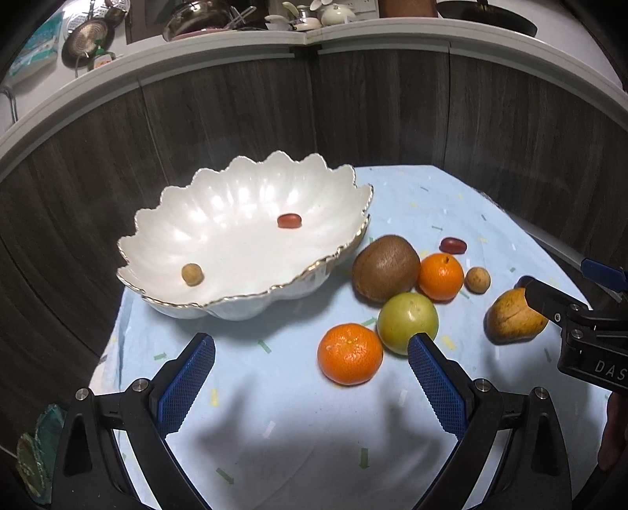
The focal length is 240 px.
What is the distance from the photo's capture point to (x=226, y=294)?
226mm

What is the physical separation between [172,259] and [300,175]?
0.687 feet

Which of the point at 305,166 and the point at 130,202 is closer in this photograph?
the point at 305,166

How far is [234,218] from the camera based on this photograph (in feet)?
1.096

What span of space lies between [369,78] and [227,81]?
324 mm

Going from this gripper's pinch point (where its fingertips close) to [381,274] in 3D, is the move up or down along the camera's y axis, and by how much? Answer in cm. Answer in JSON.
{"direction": "up", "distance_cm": 2.9}

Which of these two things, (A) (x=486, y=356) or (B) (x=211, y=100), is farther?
(B) (x=211, y=100)

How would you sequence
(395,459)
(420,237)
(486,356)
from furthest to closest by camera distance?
1. (420,237)
2. (486,356)
3. (395,459)

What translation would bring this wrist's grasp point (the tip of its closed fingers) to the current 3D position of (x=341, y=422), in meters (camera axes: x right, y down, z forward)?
(0.021, 0.072, 0.010)

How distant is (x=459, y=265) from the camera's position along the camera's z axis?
0.636ft

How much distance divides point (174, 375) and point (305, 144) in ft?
2.297

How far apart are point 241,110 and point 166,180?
23.1 centimetres

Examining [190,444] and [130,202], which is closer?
[190,444]

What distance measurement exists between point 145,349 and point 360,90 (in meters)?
0.644

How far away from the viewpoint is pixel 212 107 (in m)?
0.402

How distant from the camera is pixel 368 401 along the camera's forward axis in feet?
0.492

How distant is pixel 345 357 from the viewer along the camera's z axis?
0.147 meters

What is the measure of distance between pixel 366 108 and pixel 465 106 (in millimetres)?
247

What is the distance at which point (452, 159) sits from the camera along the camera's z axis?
1.383 ft

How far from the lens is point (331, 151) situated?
654 mm

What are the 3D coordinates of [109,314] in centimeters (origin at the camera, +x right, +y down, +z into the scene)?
(-47.6, 11.2, 41.5)

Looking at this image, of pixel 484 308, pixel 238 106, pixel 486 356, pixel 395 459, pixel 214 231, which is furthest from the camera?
pixel 238 106

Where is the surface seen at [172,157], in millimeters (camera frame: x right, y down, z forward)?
(-285, -226, 398)

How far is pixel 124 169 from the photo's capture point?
0.332 meters

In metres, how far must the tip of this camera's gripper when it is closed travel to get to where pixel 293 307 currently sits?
0.091

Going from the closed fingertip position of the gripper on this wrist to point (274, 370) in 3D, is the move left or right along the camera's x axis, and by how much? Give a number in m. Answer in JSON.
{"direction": "left", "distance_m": 0.029}

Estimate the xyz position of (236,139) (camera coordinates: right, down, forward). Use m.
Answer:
(-0.173, -0.297, 0.487)
